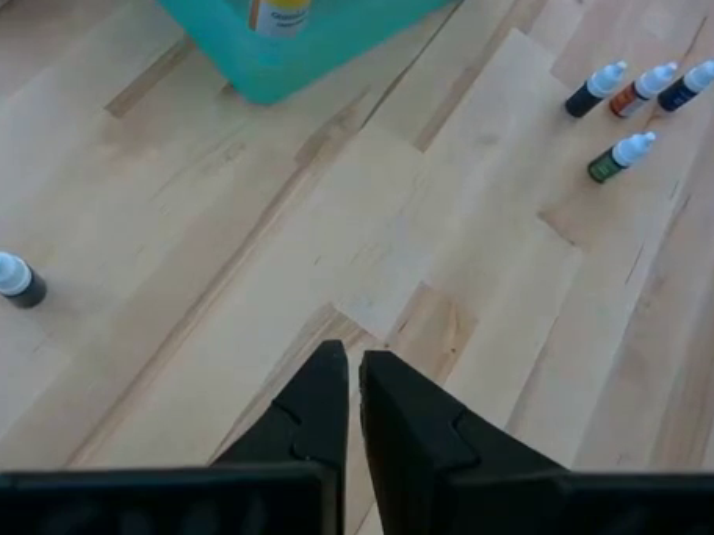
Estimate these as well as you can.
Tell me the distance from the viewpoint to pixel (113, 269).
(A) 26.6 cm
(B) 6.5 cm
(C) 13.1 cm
(A) 26.6 cm
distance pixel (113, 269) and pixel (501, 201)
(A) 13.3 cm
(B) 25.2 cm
(B) 25.2 cm
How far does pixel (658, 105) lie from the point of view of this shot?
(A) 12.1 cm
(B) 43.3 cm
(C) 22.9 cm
(B) 43.3 cm
